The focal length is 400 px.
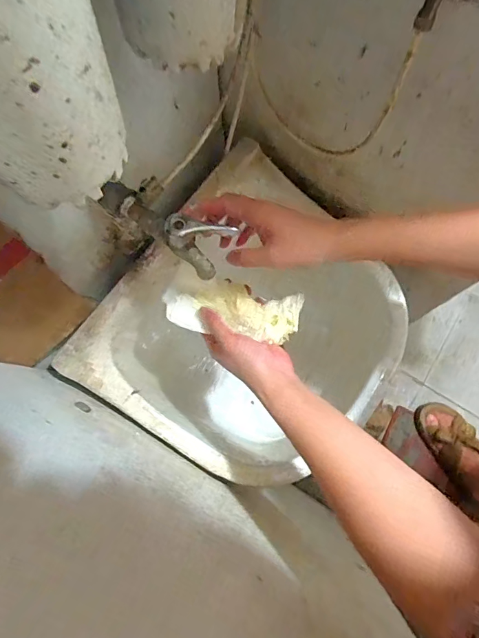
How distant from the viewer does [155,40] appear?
26.1cm

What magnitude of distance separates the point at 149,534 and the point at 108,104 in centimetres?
29.7

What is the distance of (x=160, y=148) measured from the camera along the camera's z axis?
1.748ft

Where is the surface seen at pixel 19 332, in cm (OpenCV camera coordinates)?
(-26.0, 1.6, 47.8)

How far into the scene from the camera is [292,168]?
0.614m

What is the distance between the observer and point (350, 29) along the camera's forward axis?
1.253ft

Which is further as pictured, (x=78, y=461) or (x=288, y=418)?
(x=288, y=418)

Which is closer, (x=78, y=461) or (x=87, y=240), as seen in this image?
(x=78, y=461)

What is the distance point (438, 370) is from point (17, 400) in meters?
1.026

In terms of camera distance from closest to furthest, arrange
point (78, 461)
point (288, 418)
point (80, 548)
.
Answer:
1. point (80, 548)
2. point (78, 461)
3. point (288, 418)

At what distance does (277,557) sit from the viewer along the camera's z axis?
1.452ft

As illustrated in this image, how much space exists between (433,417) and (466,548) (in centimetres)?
81.5

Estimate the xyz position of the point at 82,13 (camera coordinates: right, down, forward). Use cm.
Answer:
(-6.5, -12.6, 16.7)

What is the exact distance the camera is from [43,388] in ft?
1.566

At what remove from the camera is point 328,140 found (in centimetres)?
52.1

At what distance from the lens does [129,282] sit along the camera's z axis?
0.548m

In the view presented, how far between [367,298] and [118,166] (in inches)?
24.56

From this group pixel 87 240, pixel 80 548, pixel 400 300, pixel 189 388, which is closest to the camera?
pixel 80 548

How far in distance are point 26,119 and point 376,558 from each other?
1.211 ft

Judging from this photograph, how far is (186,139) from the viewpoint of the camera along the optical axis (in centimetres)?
53.9

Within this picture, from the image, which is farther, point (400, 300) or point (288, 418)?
point (400, 300)

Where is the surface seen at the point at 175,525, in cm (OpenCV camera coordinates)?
(-5.7, 18.2, 35.6)

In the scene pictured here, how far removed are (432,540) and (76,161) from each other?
1.144 feet
